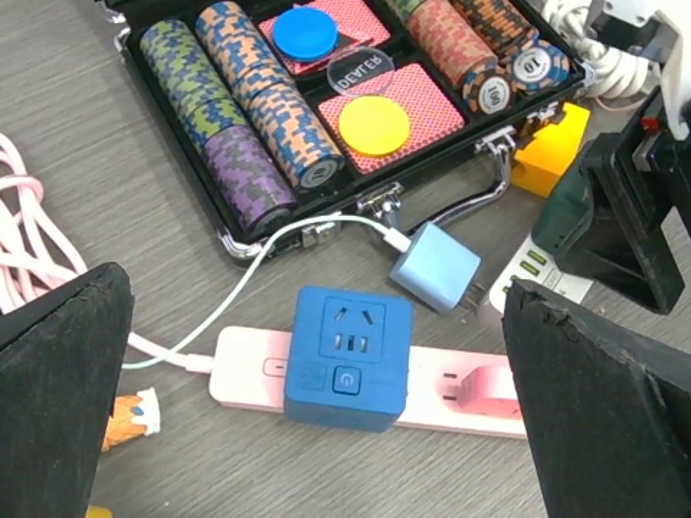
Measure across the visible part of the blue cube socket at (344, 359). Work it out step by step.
True size ≈ 5.8 cm
Edge pixels: (289, 352), (408, 367)
Size in the image = √((408 − 289)² + (367 − 352)²) = 120 px
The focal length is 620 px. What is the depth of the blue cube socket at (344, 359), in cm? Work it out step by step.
Distance = focal length × true size / size in the image = 620 × 5.8 / 120 = 30.0 cm
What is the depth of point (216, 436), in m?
0.366
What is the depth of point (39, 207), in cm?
40.6
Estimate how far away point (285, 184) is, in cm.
40.5
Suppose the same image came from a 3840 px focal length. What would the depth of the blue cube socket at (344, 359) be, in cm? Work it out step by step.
Distance = focal length × true size / size in the image = 3840 × 5.8 / 120 = 185.6 cm
